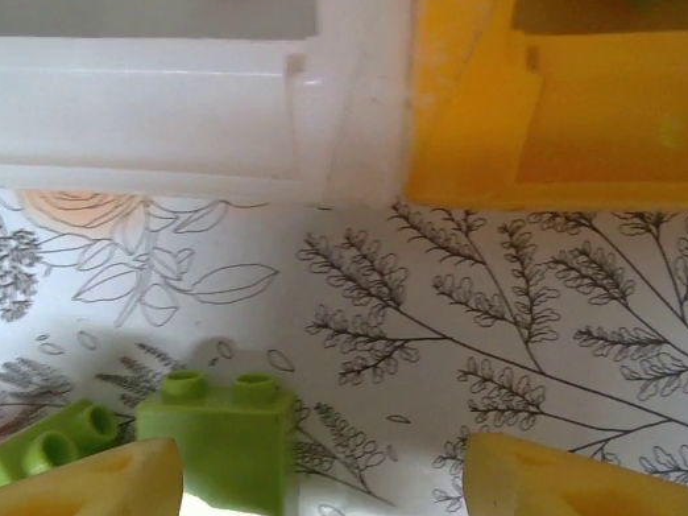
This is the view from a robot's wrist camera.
whats the distance gripper tips -> the orange-yellow container @ (560, 95)
(a) 0.07 m
(b) 0.15 m
a
Do you know how far the fingertips are from the light green lego @ (81, 429)?
(a) 0.10 m
(b) 0.03 m
(c) 0.06 m
c
